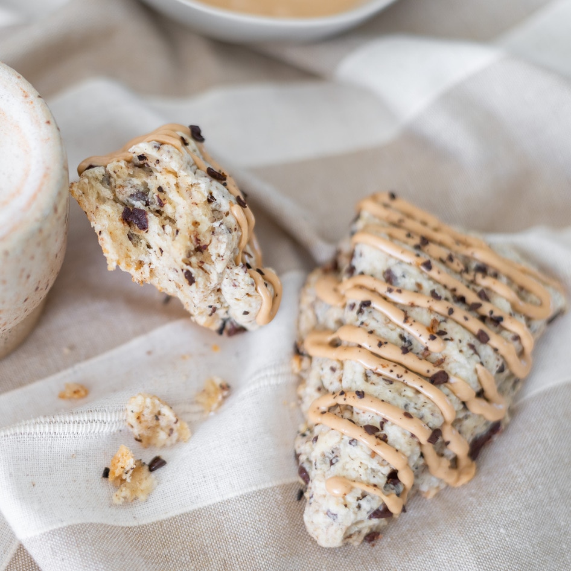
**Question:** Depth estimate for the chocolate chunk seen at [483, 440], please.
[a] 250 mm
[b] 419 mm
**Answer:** a

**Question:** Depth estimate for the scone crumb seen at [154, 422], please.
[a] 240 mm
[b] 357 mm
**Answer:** a

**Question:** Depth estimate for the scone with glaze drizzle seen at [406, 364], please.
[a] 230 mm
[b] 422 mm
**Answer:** a

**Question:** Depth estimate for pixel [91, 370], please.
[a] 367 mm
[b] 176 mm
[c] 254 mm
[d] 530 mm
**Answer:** c

